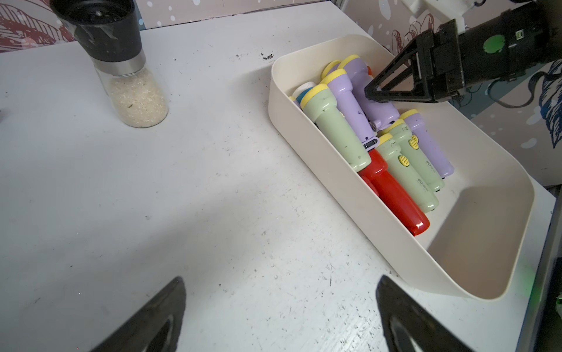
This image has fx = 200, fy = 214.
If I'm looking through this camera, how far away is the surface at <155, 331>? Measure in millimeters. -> Roughly 73 millimeters from the viewpoint.
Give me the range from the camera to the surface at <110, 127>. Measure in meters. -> It's roughly 0.263 meters from the lens.
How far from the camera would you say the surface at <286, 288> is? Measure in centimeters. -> The depth is 22.4 centimeters.
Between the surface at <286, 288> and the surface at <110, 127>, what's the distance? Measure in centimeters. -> I get 29.7 centimeters.
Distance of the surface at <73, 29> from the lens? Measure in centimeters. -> 16.7 centimeters, roughly.
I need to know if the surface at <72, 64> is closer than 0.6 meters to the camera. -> yes
